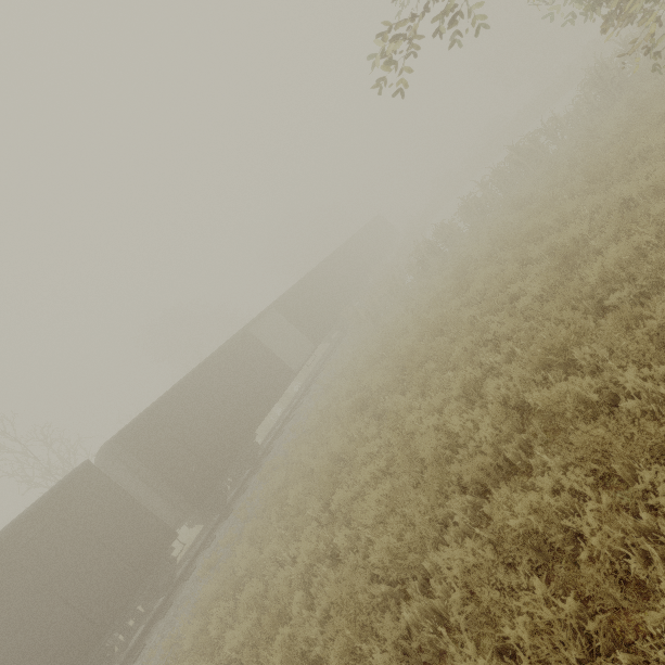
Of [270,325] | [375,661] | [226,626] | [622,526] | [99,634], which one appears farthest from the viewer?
[270,325]

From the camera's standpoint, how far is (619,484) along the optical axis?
3568mm

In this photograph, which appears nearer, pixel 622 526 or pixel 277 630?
pixel 622 526

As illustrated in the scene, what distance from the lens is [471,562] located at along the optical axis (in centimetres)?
364

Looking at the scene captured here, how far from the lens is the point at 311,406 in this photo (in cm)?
1632

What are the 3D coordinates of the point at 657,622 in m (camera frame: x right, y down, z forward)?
(2.35, 2.10, 2.53)

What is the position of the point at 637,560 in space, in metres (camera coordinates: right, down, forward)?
(2.45, 1.83, 2.80)

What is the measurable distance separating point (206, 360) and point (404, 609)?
13.0 metres

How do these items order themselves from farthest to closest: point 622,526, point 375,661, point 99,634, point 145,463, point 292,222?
point 292,222, point 145,463, point 99,634, point 375,661, point 622,526

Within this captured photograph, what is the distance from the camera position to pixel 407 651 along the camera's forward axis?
4.06 m

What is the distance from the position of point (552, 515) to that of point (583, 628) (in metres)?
0.87

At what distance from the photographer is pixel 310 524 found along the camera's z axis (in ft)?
26.8

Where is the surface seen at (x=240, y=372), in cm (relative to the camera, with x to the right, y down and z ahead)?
(-427, 186, 1609)

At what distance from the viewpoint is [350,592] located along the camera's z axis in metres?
5.08

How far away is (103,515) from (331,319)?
617 inches

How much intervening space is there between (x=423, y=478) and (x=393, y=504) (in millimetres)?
643

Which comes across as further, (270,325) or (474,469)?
(270,325)

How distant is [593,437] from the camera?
3359 mm

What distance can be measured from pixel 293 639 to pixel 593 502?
4967 mm

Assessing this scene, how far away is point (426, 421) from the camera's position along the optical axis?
6614 mm

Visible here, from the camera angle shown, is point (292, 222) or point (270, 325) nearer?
point (270, 325)
